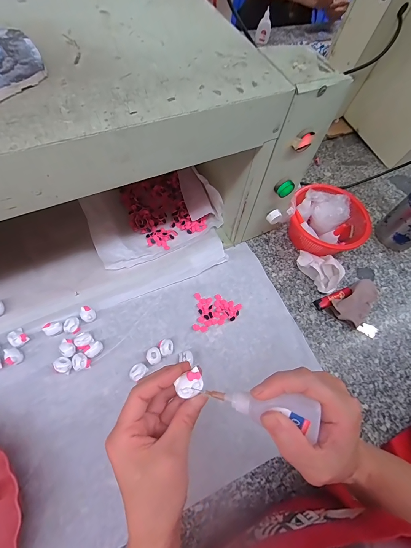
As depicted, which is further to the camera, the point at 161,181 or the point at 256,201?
the point at 161,181

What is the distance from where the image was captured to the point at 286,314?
1.524ft

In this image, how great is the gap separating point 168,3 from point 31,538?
66.3cm

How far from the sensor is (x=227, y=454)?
0.363 metres

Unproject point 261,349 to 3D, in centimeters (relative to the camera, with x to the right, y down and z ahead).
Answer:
(9.2, 12.4, 43.6)

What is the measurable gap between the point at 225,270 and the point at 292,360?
19.2 centimetres

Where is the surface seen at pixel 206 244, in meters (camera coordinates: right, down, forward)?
(0.001, -0.055, 0.490)

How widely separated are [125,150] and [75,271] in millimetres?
274

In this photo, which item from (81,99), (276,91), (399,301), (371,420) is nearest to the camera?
(81,99)

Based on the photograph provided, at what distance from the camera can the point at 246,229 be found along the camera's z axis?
486 millimetres

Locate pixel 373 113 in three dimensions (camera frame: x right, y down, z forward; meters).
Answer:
(0.414, -0.397, 0.652)

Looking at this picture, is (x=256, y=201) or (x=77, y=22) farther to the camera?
(x=256, y=201)

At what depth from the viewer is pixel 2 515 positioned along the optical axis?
30.9 cm

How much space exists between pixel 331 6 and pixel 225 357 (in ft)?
4.175

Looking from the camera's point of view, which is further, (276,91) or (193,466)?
(193,466)

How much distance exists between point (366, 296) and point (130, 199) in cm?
47.5

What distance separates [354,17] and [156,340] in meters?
0.763

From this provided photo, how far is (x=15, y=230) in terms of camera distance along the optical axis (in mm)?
486

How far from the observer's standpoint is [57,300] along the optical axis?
42.7 centimetres

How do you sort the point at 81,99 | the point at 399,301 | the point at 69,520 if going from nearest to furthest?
1. the point at 81,99
2. the point at 69,520
3. the point at 399,301

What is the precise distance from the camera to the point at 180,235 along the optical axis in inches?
19.70

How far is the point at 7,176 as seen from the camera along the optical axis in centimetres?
20.8

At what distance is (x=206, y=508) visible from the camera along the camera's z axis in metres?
0.338
